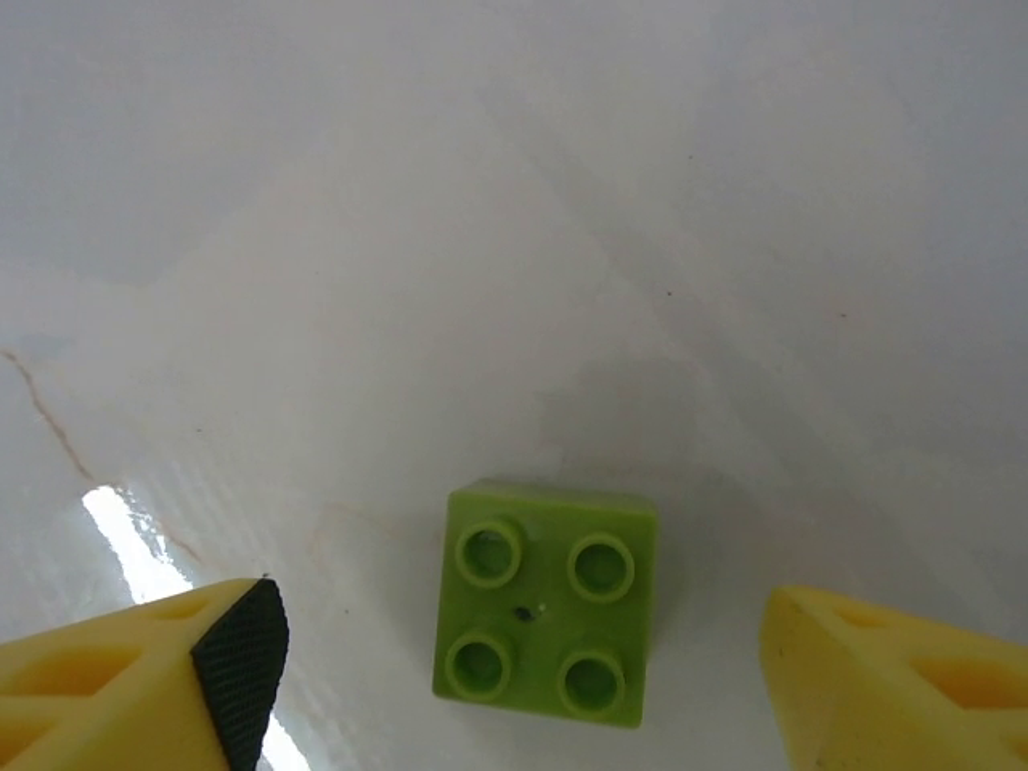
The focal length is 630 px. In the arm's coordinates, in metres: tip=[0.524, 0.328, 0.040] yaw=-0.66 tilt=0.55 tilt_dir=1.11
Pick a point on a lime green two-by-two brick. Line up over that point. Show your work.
Lime green two-by-two brick: at (546, 603)
Spot straight below the gripper: (520, 611)
Error right in the image ≈ 0.004 m
Error up in the image ≈ 0.002 m
Image right, in the arm's axes = (cos(yaw), sin(yaw)) = (cos(-0.66), sin(-0.66)) = (0.790, -0.613)
Image up, in the arm's axes = (-sin(yaw), cos(yaw)) = (0.613, 0.790)
Move = error right × image right + error up × image up = 0.004 × (0.790, -0.613) + 0.002 × (0.613, 0.790) = (0.004, -0.001) m
New position = tip + move = (0.524, 0.328) + (0.004, -0.001) = (0.528, 0.327) m
Length of the move = √(0.004² + (-0.001)²) = 0.004 m
Already lined up (within 0.02 m)? 0.004 < 0.02, so yes
